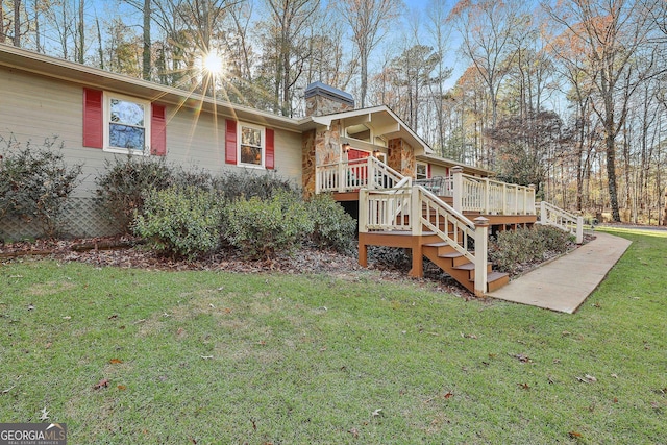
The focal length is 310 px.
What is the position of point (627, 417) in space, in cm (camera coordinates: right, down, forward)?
(204, 135, 219)

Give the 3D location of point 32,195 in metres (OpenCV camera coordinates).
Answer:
(-5.16, -0.47, 5.41)

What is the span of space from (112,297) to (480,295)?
5.04 meters

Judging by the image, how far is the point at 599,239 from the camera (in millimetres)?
12188

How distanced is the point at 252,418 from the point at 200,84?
635 inches

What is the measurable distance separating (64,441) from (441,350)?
2870 millimetres

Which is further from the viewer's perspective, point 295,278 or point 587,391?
point 295,278

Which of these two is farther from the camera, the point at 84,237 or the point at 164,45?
the point at 164,45

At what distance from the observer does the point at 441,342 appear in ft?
10.6

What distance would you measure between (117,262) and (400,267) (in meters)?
5.21

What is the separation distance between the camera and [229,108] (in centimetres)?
877

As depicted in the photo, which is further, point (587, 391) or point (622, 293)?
point (622, 293)

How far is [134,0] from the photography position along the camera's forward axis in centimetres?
1362

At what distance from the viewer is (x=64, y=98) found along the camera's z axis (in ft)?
21.9

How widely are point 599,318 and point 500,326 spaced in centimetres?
142

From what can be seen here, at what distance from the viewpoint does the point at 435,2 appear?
21547 mm

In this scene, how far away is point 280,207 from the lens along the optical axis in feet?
19.9

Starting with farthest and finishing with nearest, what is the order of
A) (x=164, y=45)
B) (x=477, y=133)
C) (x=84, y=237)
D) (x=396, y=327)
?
(x=477, y=133) → (x=164, y=45) → (x=84, y=237) → (x=396, y=327)

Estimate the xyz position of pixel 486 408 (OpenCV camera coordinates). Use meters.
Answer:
(1.08, 1.31, 2.23)

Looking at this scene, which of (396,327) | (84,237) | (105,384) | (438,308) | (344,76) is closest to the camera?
(105,384)

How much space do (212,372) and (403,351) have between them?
1700 millimetres

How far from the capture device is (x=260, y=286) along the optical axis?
4.51 m

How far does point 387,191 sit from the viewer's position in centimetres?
639
